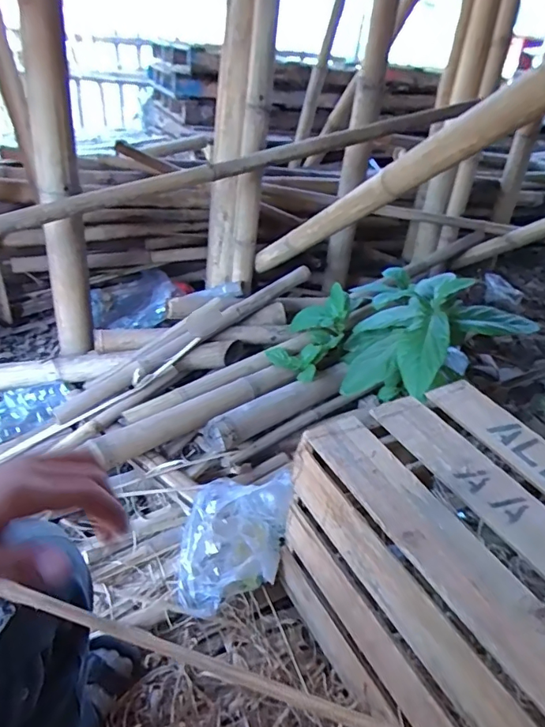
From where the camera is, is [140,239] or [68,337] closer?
[68,337]

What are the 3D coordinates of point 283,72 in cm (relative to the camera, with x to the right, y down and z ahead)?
(5.6, -141.0, 234.5)

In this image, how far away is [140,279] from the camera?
5.582ft

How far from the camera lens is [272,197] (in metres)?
1.654

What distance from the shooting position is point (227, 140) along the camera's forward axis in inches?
54.84

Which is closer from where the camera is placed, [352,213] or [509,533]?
[509,533]

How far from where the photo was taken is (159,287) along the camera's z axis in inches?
64.29

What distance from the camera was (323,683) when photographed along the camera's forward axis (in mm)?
732

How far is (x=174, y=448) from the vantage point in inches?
43.42

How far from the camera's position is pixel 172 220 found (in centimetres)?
163.9

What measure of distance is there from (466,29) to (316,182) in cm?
65.8

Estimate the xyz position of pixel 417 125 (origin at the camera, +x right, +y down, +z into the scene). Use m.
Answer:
(0.454, -0.746, 1.516)

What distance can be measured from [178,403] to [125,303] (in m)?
0.644

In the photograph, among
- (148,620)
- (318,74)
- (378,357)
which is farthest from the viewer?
(318,74)

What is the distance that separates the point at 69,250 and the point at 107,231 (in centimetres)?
27.1

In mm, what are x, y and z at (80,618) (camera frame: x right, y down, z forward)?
(-126, 167, 317)

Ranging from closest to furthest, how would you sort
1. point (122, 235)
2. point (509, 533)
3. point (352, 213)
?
point (509, 533) → point (352, 213) → point (122, 235)

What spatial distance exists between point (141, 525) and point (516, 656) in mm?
692

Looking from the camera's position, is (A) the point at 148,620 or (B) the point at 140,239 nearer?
(A) the point at 148,620

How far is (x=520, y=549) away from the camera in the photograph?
57.5 cm

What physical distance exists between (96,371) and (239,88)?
2.788 feet

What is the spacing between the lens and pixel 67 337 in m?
1.427

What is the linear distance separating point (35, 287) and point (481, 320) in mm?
1363
